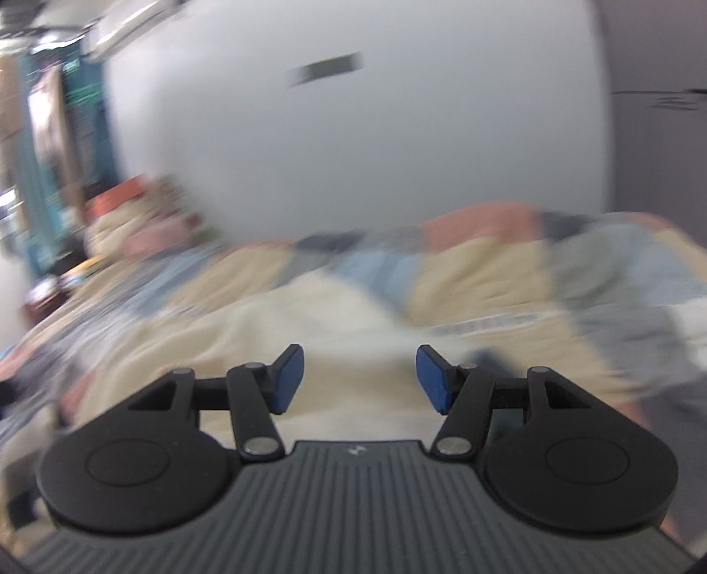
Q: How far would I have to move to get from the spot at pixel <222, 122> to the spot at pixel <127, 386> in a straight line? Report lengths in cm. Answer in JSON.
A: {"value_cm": 163.8}
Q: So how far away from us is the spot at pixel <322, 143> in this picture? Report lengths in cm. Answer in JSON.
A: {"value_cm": 154.8}
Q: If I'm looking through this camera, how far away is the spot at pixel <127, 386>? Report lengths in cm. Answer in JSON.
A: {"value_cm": 35.7}
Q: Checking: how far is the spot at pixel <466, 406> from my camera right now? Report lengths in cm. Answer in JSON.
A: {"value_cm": 7.1}
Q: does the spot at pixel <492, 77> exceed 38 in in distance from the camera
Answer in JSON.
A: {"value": true}
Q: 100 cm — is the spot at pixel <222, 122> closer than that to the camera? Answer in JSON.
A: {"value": false}
